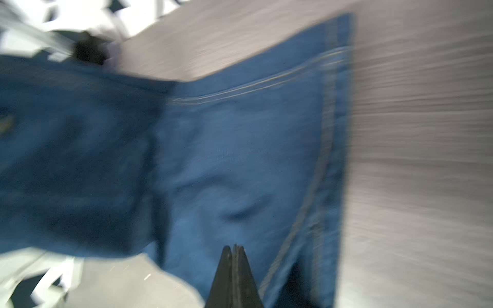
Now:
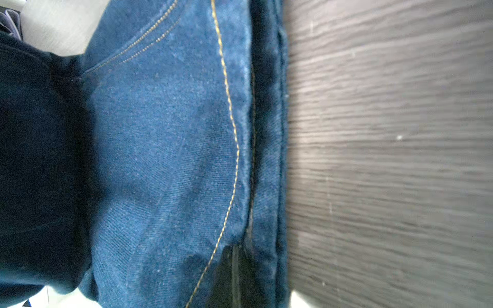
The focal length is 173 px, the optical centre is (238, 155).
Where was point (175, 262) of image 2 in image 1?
[266, 223]
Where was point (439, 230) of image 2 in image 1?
[432, 206]
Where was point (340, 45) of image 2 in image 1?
[381, 110]
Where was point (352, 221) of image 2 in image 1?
[385, 202]
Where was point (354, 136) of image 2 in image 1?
[387, 156]
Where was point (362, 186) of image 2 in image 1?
[391, 183]
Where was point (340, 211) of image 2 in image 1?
[377, 197]
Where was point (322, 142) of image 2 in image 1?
[368, 158]
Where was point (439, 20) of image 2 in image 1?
[430, 107]
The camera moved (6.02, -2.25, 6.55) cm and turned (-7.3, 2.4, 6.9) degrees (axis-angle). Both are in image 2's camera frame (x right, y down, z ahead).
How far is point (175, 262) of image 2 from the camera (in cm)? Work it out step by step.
Match in image 1: (266, 223)
Lens distortion: small, but non-square pixels can throw off triangulation
Depth by eye: about 9.9 cm
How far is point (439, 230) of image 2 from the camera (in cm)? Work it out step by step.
Match in image 1: (432, 206)
Lens distortion: small
Corrected for the turn = (432, 206) rotated by (7.3, -2.4, -6.9) degrees = (416, 160)
Disparity in y = 160 - 230 = -70 px
Pixels from centre = 160 - 155 = 5 px
Depth = (focal length * move down - pixels from centre * move ahead) / disparity = (173 * (-2.25) - 5 * 6.55) / (-70) = (-389.25 - 32.75) / (-70) = -422 / (-70) = 6.0 cm
